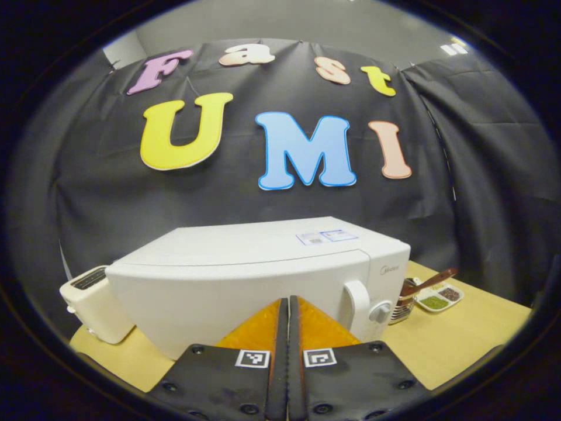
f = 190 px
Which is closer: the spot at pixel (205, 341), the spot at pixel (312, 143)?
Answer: the spot at pixel (205, 341)
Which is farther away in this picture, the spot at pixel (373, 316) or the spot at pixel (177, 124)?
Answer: the spot at pixel (177, 124)
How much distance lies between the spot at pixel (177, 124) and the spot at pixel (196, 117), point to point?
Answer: about 2.9 inches
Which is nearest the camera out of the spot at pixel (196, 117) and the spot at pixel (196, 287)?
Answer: the spot at pixel (196, 287)
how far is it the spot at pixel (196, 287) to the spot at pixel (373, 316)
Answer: about 10.1 inches
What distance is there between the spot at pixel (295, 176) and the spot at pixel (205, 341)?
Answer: about 22.5 inches
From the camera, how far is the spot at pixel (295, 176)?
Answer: about 24.4 inches
